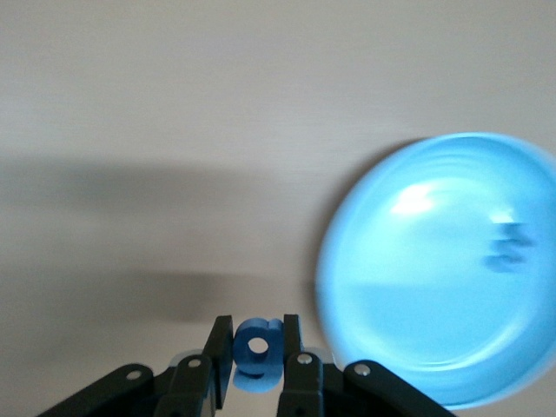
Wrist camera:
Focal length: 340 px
The distance separating the surface at <358, 120> and the surface at <437, 358> is roughly 18.8 cm.
The photo places the surface at <291, 296> at a depth of 24.2 cm.
The surface at <477, 281> appears at a camera distance of 25.4 cm.
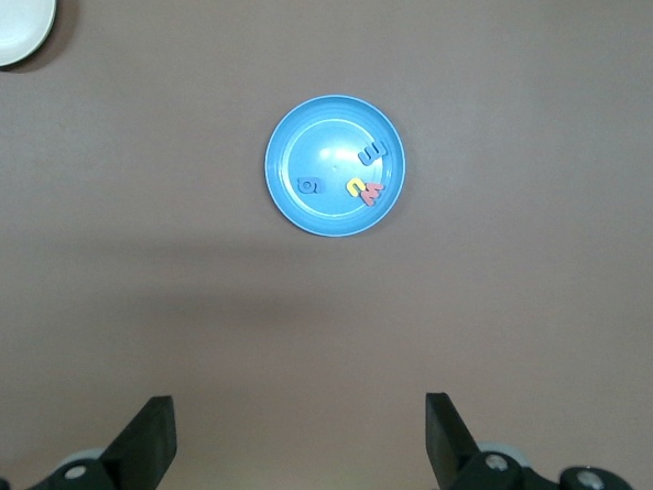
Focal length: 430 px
The distance separating the surface at <100, 410> and the surface at <517, 215> is roughly 71.6 cm.
The photo places the surface at <445, 224> at a depth of 63.4 cm.
The surface at <517, 215> appears at a camera distance of 63.2 cm.
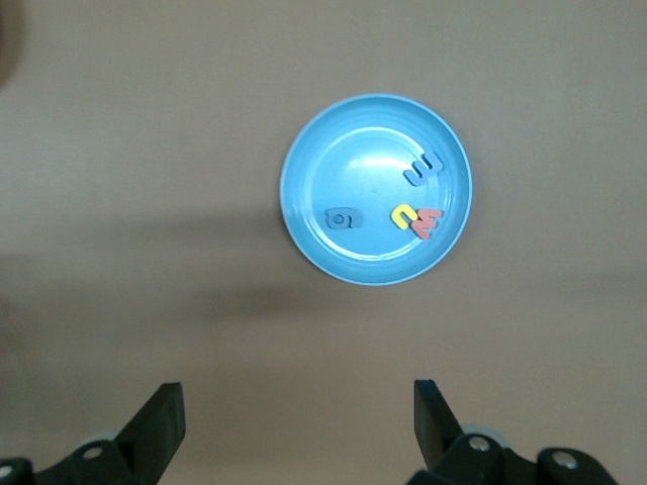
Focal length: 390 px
The distance separating the surface at <149, 452> and the surface at <430, 392> is roughly 9.3 cm.
The photo places the surface at <305, 84> at a depth of 41.5 cm.
The surface at <430, 392> appears at a camera distance of 13.4 cm.
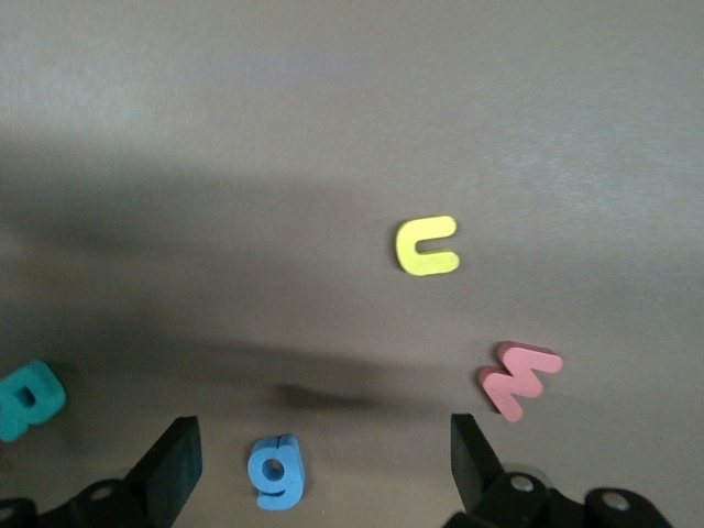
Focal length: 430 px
The distance separating the surface at <284, 69> and the surface at <173, 251> is roughly 8.9 cm.
The photo places the surface at <355, 387> at a depth of 19.3 cm.
The surface at <619, 455> appears at a camera distance of 19.6 cm.
